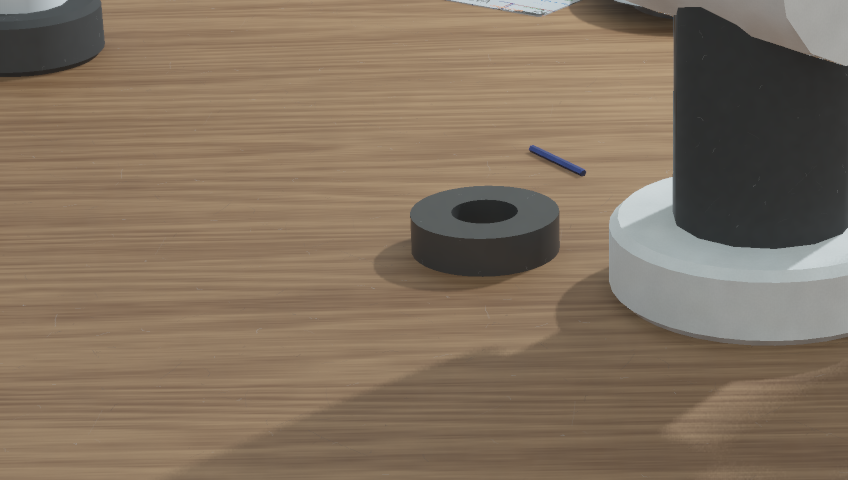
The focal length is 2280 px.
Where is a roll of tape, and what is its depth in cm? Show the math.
Position in the image: (485, 231)
Opposite edges: (411, 231), (559, 231)
Apparent size = 559 - 411 = 148 px
Physical size ≈ 7.0 cm
Distance from the camera = focal length · physical size / apparent size = 2280 · 7.0 / 148 = 107.8 cm
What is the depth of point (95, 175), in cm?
121.2
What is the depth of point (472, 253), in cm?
105.8
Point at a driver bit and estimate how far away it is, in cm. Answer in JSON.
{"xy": [557, 160], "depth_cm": 120.0}
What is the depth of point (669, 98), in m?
1.300
